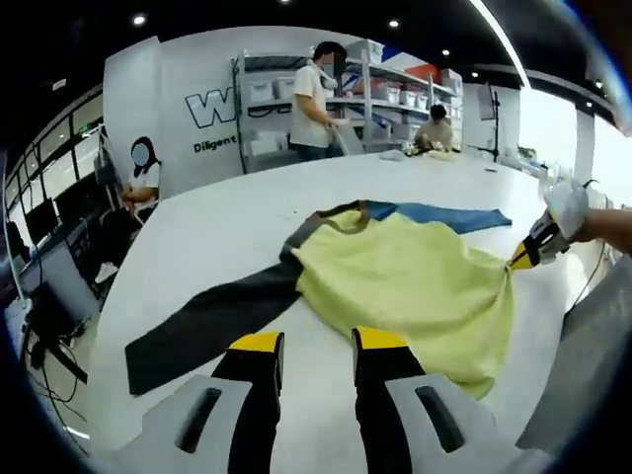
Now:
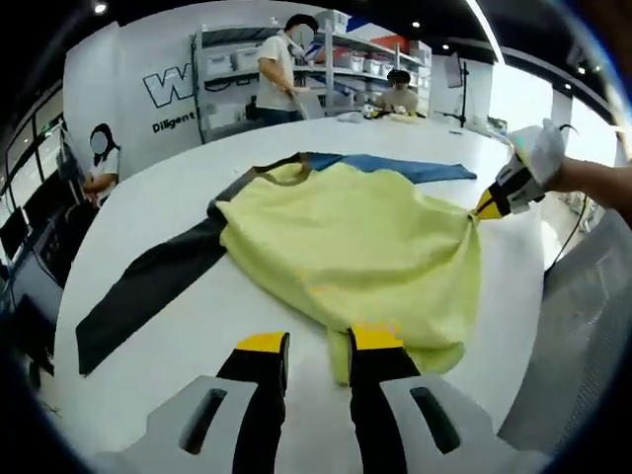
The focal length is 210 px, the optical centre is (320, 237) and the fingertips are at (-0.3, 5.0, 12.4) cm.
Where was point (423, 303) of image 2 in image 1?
[467, 347]
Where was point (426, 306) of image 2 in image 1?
[469, 350]
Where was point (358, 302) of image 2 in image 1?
[419, 347]
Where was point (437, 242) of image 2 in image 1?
[480, 295]
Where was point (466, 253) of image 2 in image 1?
[502, 303]
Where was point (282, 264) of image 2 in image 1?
[363, 316]
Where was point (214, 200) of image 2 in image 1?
[287, 246]
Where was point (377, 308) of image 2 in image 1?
[433, 352]
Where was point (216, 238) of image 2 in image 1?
[292, 284]
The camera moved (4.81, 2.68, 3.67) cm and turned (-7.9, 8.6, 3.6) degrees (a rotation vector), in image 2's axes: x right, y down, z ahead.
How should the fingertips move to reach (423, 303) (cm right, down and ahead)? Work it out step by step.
In image 1: (467, 347)
Lens distortion: too large to triangulate
Estimated depth ≈ 15.0 cm
Right of the camera ≈ 8.3 cm
Down from the camera ≈ 5.4 cm
From the fingertips = (right, down, depth) − fingertips = (8.3, 5.4, 15.0) − (-0.3, 5.0, 12.4) = (8.6, 0.4, 2.6) cm
Between the fingers? no
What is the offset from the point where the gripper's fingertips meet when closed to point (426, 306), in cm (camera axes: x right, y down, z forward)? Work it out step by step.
In image 1: (469, 350)
Lens distortion: too large to triangulate
Estimated depth ≈ 14.7 cm
Right of the camera ≈ 8.5 cm
Down from the camera ≈ 5.6 cm
From the fingertips = (right, down, depth) − fingertips = (8.5, 5.6, 14.7) − (-0.3, 5.0, 12.4) = (8.8, 0.6, 2.3) cm
Between the fingers? no
